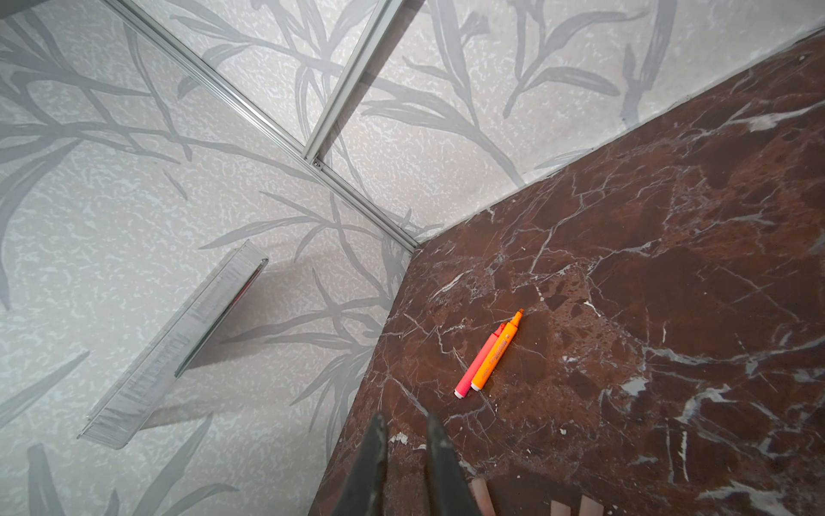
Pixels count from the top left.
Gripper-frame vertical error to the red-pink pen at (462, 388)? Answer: down: 251 mm
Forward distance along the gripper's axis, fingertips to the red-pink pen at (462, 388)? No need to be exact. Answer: 230 mm
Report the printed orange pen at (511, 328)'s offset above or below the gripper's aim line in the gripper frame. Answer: down: 174 mm
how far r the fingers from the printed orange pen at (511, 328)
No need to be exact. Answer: 347 mm
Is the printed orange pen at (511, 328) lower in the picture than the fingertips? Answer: no
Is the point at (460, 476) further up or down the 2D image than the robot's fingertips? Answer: down
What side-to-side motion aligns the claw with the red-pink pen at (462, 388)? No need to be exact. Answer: right: 90 mm
